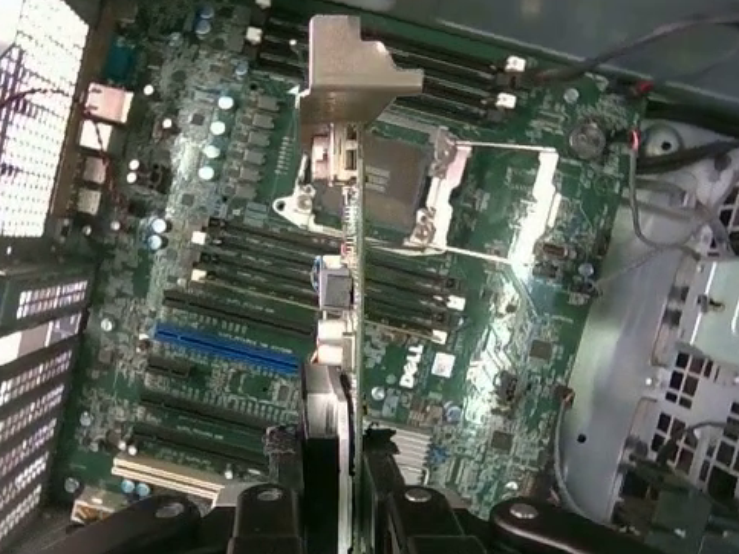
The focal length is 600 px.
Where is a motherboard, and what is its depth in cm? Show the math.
Pixel: (204, 213)
Edges: (74, 223), (585, 317)
Apparent span = sqrt((585 - 74)**2 + (317 - 223)**2) = 520 px
Real span ~ 30.0 cm
Depth = focal length * real span / apparent span = 600 * 30.0 / 520 = 34.6 cm
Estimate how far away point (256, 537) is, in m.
0.092
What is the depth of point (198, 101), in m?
0.346
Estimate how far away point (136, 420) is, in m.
0.357
